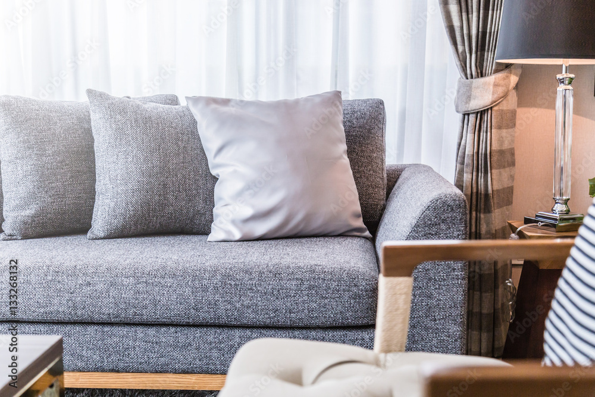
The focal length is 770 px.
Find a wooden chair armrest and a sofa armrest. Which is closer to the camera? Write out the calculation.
Wooden chair armrest: pixel (466, 251), depth ≈ 149.1 cm
Sofa armrest: pixel (438, 278), depth ≈ 189.4 cm
Compare the depths: 149.1 < 189.4
Closer: wooden chair armrest
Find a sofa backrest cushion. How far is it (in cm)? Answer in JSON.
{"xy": [368, 155], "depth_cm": 239.0}
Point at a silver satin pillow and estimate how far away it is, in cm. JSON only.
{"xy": [279, 168], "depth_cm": 216.1}
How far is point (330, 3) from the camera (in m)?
2.693
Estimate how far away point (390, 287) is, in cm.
151.1
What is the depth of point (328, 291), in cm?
189.4
